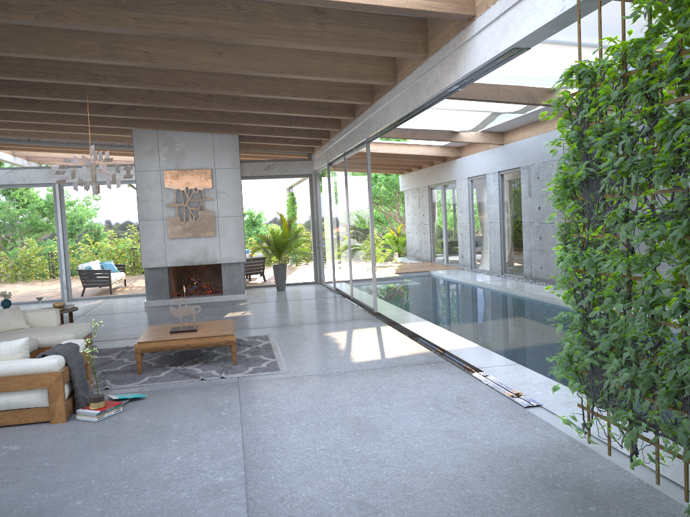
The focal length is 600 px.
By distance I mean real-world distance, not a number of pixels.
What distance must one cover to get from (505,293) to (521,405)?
7122 millimetres

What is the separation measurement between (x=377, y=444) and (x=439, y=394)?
1.22m

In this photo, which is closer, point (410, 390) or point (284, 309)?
point (410, 390)

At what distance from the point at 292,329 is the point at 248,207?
6365 millimetres

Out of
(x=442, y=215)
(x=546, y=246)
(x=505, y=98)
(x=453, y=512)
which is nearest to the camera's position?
(x=453, y=512)

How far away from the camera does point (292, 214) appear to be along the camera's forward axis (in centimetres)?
1450

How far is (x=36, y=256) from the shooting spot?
44.1 ft

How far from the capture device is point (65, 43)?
6.47 m

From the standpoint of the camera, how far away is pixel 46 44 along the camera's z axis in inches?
253

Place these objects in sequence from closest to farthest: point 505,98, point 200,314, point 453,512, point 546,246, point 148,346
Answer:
point 453,512, point 148,346, point 505,98, point 200,314, point 546,246

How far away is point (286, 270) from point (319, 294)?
137 cm

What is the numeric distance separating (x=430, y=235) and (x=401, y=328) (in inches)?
449

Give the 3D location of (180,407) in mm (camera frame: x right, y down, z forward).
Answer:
(-1398, 1266, 5070)

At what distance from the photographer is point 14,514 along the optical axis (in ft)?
10.7

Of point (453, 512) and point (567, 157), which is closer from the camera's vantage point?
point (453, 512)

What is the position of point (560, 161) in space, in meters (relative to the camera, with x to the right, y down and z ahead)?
(1.27, -0.57, 3.52)

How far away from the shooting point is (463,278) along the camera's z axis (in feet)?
46.3

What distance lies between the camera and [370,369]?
606 centimetres

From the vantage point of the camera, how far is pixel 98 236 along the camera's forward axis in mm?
13673

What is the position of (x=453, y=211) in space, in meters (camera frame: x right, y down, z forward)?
(3.14, -1.38, 17.37)

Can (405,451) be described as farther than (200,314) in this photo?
No

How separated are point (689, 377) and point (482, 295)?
344 inches

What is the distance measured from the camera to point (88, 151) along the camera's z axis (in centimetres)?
1353
